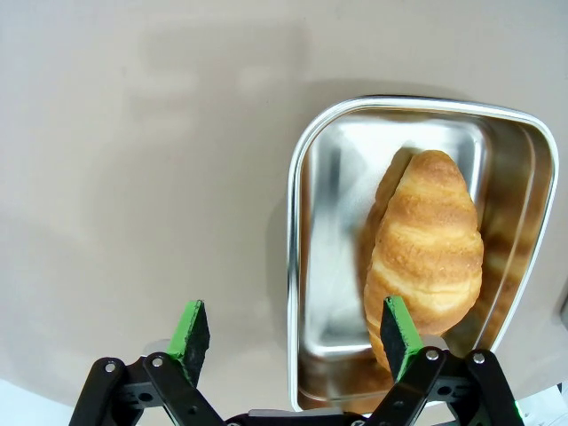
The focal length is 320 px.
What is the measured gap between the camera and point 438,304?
0.467 feet

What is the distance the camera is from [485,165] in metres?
0.158

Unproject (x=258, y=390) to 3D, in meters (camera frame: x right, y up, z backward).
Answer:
(-0.021, -0.142, -0.239)

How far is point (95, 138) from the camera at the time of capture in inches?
6.02

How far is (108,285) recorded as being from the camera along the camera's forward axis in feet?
0.633

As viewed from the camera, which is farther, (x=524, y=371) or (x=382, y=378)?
(x=524, y=371)

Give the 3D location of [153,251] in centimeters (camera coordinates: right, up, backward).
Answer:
(-7.9, -2.0, -18.3)

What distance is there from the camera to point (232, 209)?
172mm

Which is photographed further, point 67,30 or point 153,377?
point 67,30

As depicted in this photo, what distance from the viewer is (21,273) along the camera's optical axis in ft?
0.625

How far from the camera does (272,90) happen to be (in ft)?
0.482

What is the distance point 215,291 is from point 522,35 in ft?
0.817

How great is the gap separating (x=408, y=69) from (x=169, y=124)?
0.125m

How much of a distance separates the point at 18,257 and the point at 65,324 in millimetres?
67

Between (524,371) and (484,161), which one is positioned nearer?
(484,161)

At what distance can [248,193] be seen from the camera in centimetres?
16.9

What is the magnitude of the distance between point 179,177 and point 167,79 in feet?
0.171
